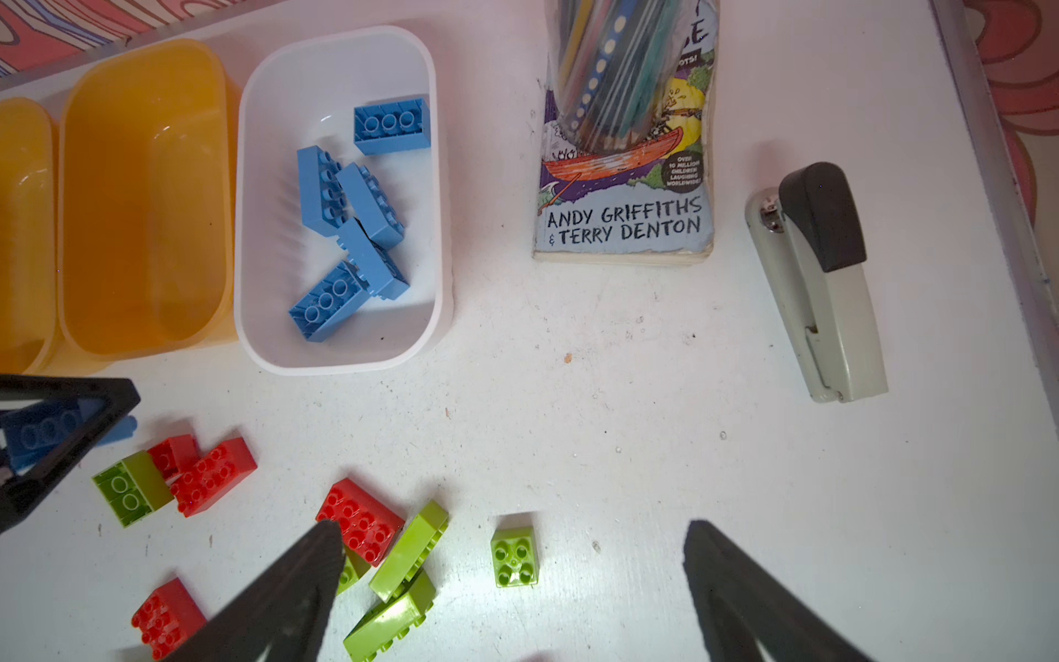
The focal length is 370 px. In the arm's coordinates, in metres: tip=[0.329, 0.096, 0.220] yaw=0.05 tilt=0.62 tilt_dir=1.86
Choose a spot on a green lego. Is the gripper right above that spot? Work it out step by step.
Green lego: at (424, 529)
Spot straight below the gripper: (549, 432)
Error right in the picture: about -0.092 m
Error up in the picture: about -0.063 m
Picture right, in the arm's axes = (cos(yaw), sin(yaw)) = (cos(0.05), sin(0.05)) = (0.999, 0.050)
Picture up, in the arm's axes = (-sin(yaw), cos(yaw)) = (-0.050, 0.999)
Move = error right * picture right + error up * picture up = -0.092 * (0.999, 0.050) + (-0.063) * (-0.050, 0.999) = (-0.089, -0.068) m
New position = tip + move = (0.329, 0.096) + (-0.089, -0.068) = (0.240, 0.028) m
Length of the move = sqrt((-0.089)^2 + (-0.068)^2) = 0.112 m
Lined up (within 0.02 m)? 0.112 >= 0.02, so no
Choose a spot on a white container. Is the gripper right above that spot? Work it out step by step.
White container: at (329, 74)
Spot straight below the gripper: (549, 432)
Error right in the picture: about -0.177 m
Error up in the picture: about 0.281 m
Picture right, in the arm's axes = (cos(yaw), sin(yaw)) = (cos(0.05), sin(0.05)) = (0.999, 0.050)
Picture up, in the arm's axes = (-sin(yaw), cos(yaw)) = (-0.050, 0.999)
Move = error right * picture right + error up * picture up = -0.177 * (0.999, 0.050) + 0.281 * (-0.050, 0.999) = (-0.191, 0.272) m
New position = tip + move = (0.329, 0.096) + (-0.191, 0.272) = (0.138, 0.368) m
Length of the move = sqrt((-0.191)^2 + 0.272^2) = 0.332 m
Lined up (within 0.02 m)? 0.332 >= 0.02, so no
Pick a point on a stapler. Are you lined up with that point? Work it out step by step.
Stapler: at (803, 222)
Spot straight below the gripper: (549, 432)
Error right in the picture: about 0.169 m
Error up in the picture: about 0.132 m
Picture right, in the arm's axes = (cos(yaw), sin(yaw)) = (cos(0.05), sin(0.05)) = (0.999, 0.050)
Picture up, in the arm's axes = (-sin(yaw), cos(yaw)) = (-0.050, 0.999)
Move = error right * picture right + error up * picture up = 0.169 * (0.999, 0.050) + 0.132 * (-0.050, 0.999) = (0.162, 0.140) m
New position = tip + move = (0.329, 0.096) + (0.162, 0.140) = (0.491, 0.236) m
Length of the move = sqrt(0.162^2 + 0.140^2) = 0.214 m
Lined up (within 0.02 m)? 0.214 >= 0.02, so no
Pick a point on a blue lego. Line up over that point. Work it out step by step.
Blue lego: at (391, 127)
Spot straight below the gripper: (549, 432)
Error right in the picture: about -0.126 m
Error up in the picture: about 0.240 m
Picture right, in the arm's axes = (cos(yaw), sin(yaw)) = (cos(0.05), sin(0.05)) = (0.999, 0.050)
Picture up, in the arm's axes = (-sin(yaw), cos(yaw)) = (-0.050, 0.999)
Move = error right * picture right + error up * picture up = -0.126 * (0.999, 0.050) + 0.240 * (-0.050, 0.999) = (-0.138, 0.233) m
New position = tip + move = (0.329, 0.096) + (-0.138, 0.233) = (0.191, 0.329) m
Length of the move = sqrt((-0.138)^2 + 0.233^2) = 0.271 m
Lined up before moving (within 0.02 m)? 0.271 >= 0.02, so no
